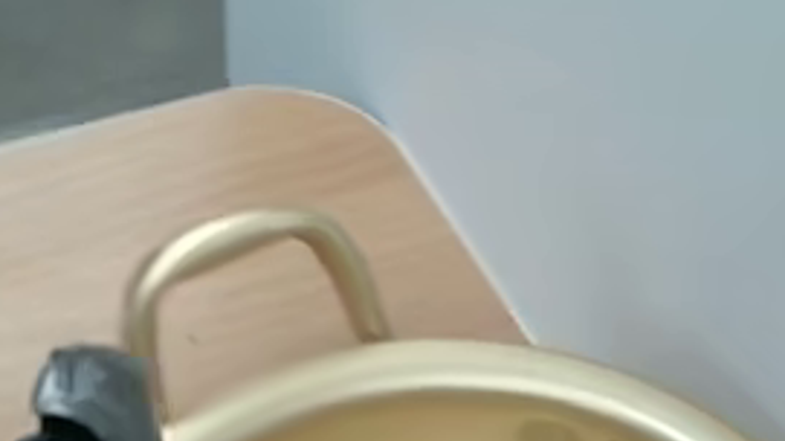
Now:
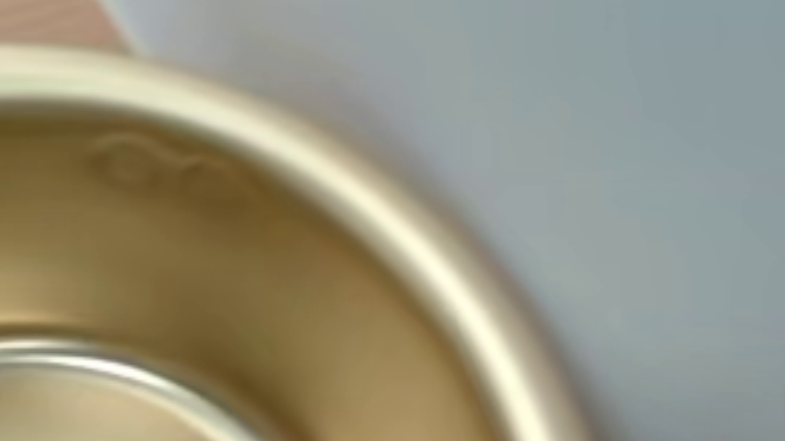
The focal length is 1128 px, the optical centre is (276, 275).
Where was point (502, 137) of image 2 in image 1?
out of view
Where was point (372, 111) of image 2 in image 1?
[756, 398]
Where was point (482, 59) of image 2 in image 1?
out of view
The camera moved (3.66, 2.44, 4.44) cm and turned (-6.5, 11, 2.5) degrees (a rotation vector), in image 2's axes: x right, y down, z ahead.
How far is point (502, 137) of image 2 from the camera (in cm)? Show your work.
In image 1: out of view, so can't triangulate
Estimated depth ≈ 17.5 cm
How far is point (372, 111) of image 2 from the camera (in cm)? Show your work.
In image 1: (756, 398)
Lens distortion: small
Corrected for the turn = (756, 398) rotated by (6.5, -11, -2.5) degrees = (517, 251)
Disparity in x = 517 - 372 = 145 px
Pixels from centre = 517 - 276 = 241 px
Depth = (focal length × move right - pixels from centre × move ahead) / disparity = (1128 × 3.66 - 241 × 4.44) / 145 = (4128.48 - 1070.04) / 145 = 3058.44 / 145 = 21.1 cm
